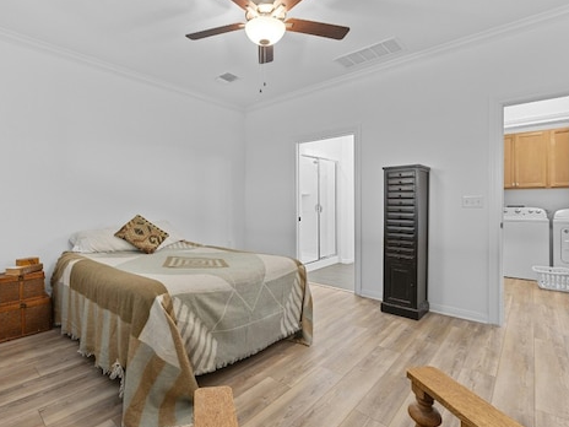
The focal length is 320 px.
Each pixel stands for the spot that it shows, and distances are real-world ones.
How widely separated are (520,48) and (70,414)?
14.2 feet

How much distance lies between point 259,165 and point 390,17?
2681mm

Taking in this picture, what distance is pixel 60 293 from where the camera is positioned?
8.44ft

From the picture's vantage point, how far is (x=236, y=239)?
4962mm

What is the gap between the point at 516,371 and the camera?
7.66ft

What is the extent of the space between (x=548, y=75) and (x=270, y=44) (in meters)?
2.42

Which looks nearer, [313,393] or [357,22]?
[313,393]

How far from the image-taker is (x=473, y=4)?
8.86ft

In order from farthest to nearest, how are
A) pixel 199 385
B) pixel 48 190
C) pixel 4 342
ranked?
pixel 48 190 → pixel 4 342 → pixel 199 385

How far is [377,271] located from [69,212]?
3457 millimetres

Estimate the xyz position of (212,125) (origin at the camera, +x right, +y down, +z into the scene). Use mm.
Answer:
(-1100, -1314, 4568)

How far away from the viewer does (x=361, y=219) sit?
3927 mm

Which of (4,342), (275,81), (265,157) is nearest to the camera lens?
(4,342)

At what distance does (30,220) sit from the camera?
2.73 meters

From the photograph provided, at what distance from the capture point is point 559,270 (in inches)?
175

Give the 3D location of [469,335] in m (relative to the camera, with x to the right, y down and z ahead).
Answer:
(1.52, 1.02, 2.92)

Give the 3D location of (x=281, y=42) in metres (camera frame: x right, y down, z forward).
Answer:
(-0.05, -1.69, 3.10)

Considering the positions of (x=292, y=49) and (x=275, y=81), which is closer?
(x=292, y=49)

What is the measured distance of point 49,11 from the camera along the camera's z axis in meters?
2.33

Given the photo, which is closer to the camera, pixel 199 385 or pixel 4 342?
pixel 199 385

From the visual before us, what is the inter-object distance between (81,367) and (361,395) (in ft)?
6.09

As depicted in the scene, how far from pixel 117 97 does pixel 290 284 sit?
2868 mm

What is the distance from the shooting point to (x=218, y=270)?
2.27m
